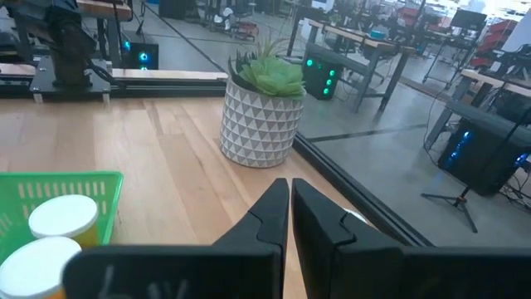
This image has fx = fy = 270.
pos of the potted plant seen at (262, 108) relative to cam, x right, y down, z forward, in millimeters
Answer: (-3, -59, 397)
